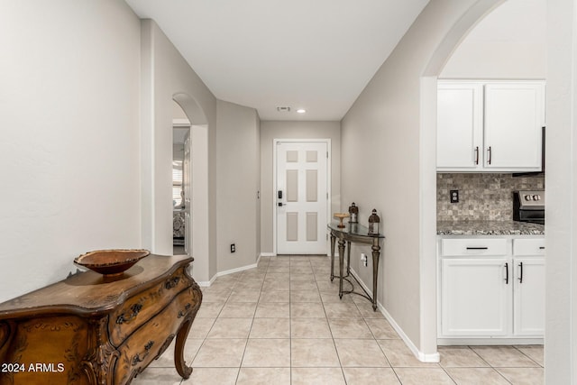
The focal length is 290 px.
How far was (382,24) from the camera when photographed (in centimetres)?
221

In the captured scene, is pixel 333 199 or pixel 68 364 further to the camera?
pixel 333 199

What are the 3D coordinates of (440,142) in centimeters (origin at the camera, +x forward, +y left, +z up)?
(239, -127, 41)

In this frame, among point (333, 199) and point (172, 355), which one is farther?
point (333, 199)

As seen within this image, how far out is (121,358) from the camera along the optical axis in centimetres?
111

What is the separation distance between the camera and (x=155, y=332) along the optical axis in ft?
4.51

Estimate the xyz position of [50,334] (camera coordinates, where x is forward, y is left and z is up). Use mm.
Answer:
(1021, 848, -505)

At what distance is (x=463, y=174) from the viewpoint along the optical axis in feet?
8.82

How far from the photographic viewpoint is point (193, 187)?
3.58m

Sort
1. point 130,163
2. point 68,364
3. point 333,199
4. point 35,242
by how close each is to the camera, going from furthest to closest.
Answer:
point 333,199
point 130,163
point 35,242
point 68,364

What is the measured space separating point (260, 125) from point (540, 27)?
3.88 meters

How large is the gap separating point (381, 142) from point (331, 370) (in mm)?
2084

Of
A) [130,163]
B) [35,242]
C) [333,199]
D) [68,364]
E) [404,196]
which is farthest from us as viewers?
[333,199]

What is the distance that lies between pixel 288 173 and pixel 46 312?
4425mm

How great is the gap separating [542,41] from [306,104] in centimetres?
262

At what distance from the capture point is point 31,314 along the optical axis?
99cm

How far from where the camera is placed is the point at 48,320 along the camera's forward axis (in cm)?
102

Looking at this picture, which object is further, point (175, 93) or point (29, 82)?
point (175, 93)

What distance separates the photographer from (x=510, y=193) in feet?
8.79

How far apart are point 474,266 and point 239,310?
2.15 m

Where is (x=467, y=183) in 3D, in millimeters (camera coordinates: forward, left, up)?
(2688, -1681, 85)

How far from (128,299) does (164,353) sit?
123cm

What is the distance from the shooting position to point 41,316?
3.32ft
